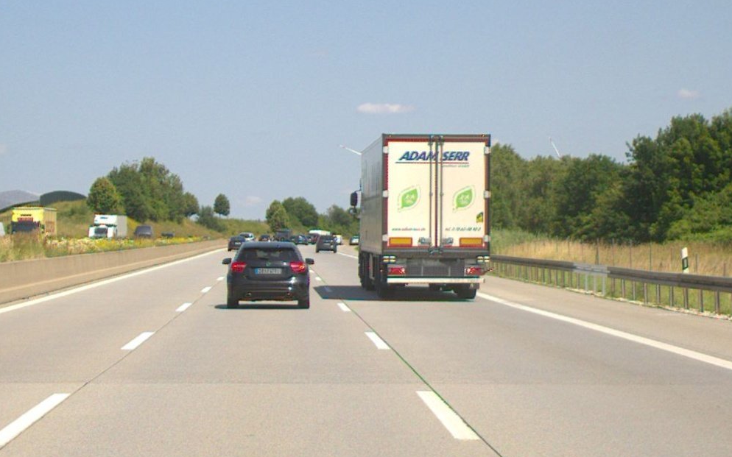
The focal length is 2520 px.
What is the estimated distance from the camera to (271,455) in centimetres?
1767

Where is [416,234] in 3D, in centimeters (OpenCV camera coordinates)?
(119, 14, 5952)

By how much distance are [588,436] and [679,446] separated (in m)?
0.99

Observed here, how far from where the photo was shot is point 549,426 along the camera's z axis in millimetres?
20404

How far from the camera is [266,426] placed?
20271mm

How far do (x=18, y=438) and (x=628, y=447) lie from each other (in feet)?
14.9

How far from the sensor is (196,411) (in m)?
22.2

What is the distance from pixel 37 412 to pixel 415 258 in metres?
38.0

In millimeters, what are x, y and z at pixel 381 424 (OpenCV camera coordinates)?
(133, 1602, 20723)

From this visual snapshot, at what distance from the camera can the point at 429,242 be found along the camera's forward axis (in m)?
59.8

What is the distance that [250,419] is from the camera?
21.2m

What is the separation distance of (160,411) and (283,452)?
13.6 feet

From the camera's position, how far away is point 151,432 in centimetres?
1987

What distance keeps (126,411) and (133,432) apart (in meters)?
2.23

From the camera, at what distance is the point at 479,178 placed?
59739 mm

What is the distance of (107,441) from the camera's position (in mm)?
18913

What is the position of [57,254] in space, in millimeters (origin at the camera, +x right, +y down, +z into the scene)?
(-8305, 711, 67737)
